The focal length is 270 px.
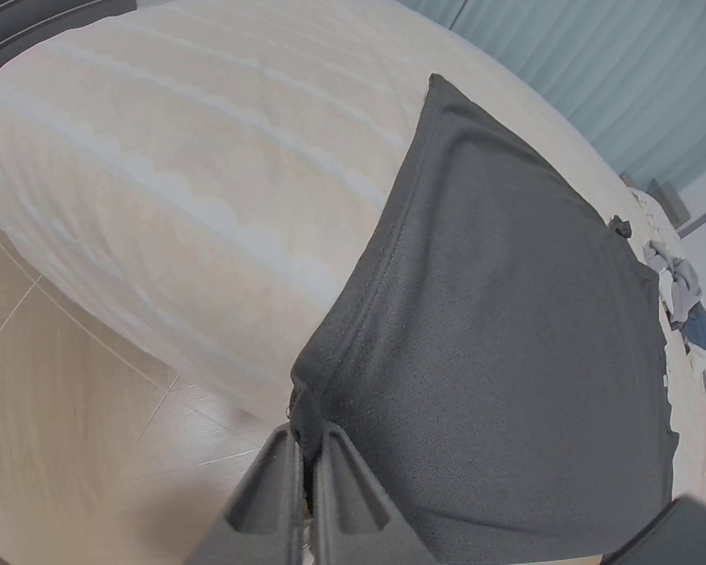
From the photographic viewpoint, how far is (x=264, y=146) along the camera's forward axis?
0.494 feet

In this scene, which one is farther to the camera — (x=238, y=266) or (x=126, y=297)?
(x=126, y=297)

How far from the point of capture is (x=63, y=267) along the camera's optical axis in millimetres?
166

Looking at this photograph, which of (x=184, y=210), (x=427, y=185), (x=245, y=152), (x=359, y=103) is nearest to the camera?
(x=184, y=210)

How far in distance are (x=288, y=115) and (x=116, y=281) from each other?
6.74 inches

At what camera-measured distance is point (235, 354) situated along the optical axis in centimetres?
14.4

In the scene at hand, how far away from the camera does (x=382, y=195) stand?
0.17 meters

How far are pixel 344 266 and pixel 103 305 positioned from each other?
0.751 feet

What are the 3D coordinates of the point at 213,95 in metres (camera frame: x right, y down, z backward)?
(-0.095, -0.136, -0.156)

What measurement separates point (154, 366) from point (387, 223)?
0.50 m

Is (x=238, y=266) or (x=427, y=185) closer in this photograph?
(x=238, y=266)

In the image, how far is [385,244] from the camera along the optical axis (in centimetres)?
15.3

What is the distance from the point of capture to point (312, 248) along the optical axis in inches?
5.32

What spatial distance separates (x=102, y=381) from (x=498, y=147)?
0.69 metres

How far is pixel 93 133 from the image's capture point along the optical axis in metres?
0.11

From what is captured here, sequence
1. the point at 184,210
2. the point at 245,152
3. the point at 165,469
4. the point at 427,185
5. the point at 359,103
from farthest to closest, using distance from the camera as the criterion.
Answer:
the point at 165,469 → the point at 359,103 → the point at 427,185 → the point at 245,152 → the point at 184,210

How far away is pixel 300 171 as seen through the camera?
6.00 inches

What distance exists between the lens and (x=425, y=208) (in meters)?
0.17

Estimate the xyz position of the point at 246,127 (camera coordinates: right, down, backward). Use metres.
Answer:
(-0.065, -0.100, -0.152)

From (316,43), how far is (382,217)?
281mm

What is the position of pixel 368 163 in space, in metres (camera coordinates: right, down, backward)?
(0.012, -0.082, -0.181)

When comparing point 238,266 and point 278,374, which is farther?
point 278,374

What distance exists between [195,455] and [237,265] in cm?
46.1
